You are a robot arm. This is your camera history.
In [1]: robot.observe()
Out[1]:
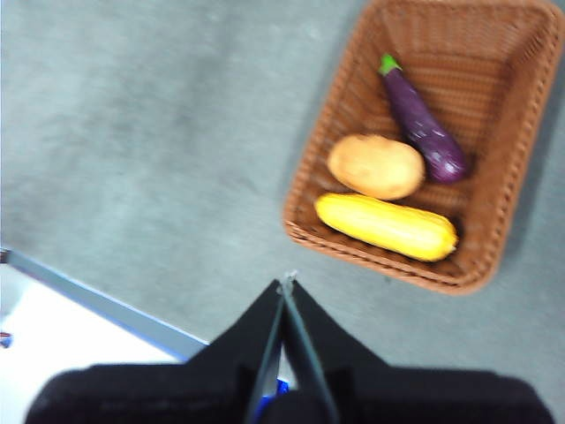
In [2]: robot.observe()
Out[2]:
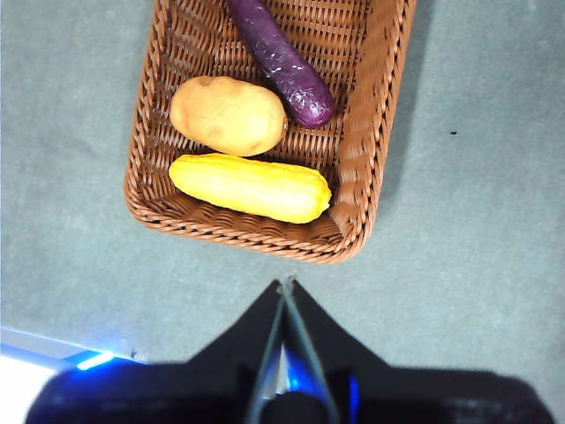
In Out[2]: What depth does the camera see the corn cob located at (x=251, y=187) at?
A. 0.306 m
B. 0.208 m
A. 0.306 m
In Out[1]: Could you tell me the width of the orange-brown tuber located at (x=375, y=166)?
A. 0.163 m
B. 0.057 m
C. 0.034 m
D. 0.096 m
B. 0.057 m
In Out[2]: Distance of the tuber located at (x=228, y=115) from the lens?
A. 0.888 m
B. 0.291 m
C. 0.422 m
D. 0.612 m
B. 0.291 m
